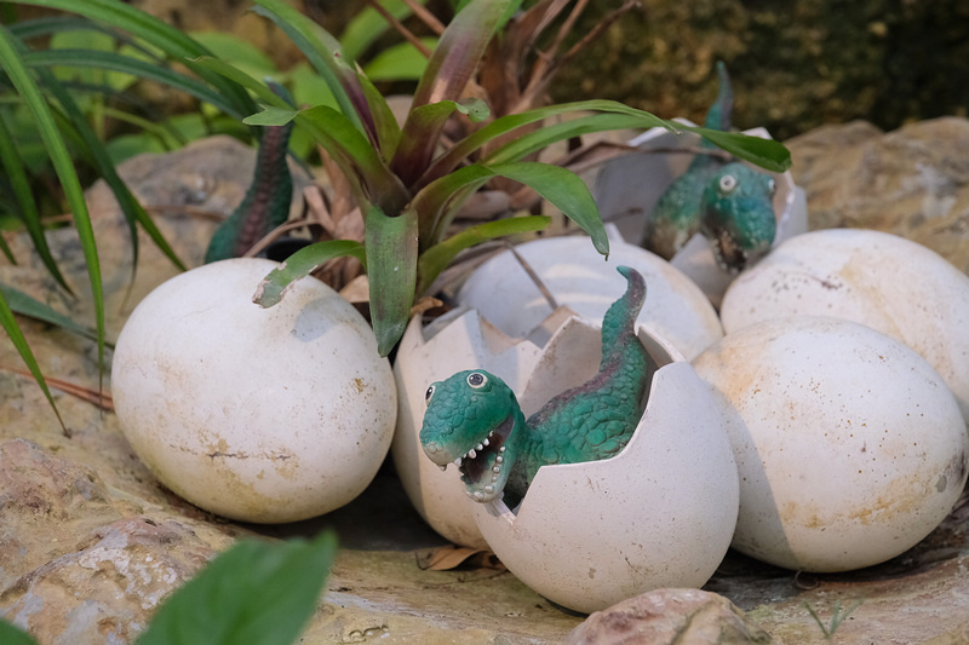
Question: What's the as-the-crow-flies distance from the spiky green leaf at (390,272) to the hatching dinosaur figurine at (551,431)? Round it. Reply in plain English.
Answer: The estimated distance from the hatching dinosaur figurine at (551,431) to the spiky green leaf at (390,272) is 12 centimetres.

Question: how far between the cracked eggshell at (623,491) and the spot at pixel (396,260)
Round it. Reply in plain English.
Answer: As the crow flies, the cracked eggshell at (623,491) to the spot at pixel (396,260) is 18 centimetres.

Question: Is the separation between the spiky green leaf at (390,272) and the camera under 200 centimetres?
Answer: yes

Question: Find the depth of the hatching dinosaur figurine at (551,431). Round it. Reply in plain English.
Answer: From the viewpoint of this photo, the hatching dinosaur figurine at (551,431) is 75 centimetres away.

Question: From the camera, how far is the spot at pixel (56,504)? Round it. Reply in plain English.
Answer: Looking through the camera, the spot at pixel (56,504) is about 73 centimetres away.

